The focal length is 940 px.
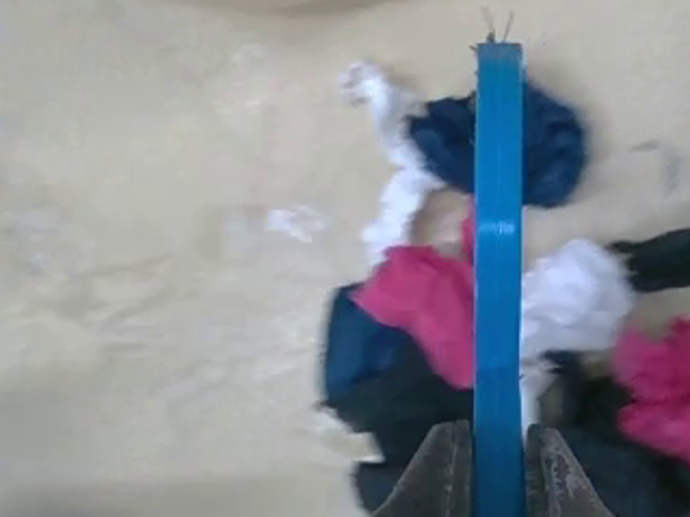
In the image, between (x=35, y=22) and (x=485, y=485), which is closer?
(x=485, y=485)

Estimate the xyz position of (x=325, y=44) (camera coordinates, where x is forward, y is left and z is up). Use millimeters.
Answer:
(350, 5, 76)

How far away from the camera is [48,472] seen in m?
0.412

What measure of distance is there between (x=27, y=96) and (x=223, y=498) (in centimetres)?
18.2

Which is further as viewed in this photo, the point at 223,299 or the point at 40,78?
the point at 40,78

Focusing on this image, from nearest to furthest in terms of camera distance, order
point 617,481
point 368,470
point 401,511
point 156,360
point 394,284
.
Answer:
point 401,511 < point 617,481 < point 394,284 < point 368,470 < point 156,360

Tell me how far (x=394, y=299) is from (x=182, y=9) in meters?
0.148

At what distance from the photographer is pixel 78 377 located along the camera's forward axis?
1.325 ft

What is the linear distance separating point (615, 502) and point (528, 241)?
9.1cm

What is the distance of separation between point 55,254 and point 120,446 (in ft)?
0.271

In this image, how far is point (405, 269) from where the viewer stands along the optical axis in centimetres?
31.0

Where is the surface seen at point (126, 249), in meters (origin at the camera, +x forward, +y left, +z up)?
(0.392, 0.084, 0.002)

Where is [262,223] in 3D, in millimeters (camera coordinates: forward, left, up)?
(363, 29, 12)

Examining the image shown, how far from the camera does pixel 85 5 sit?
0.400 m

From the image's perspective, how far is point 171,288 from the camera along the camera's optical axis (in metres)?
0.382

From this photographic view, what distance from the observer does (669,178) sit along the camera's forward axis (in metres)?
0.292

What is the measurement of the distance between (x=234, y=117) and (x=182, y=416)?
0.117 m

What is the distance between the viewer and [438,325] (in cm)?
30.4

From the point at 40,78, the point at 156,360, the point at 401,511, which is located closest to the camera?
the point at 401,511

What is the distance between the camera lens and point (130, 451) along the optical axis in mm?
392

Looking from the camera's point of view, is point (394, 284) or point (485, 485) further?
point (394, 284)

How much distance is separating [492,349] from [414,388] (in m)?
0.167

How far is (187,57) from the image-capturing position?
0.378 metres
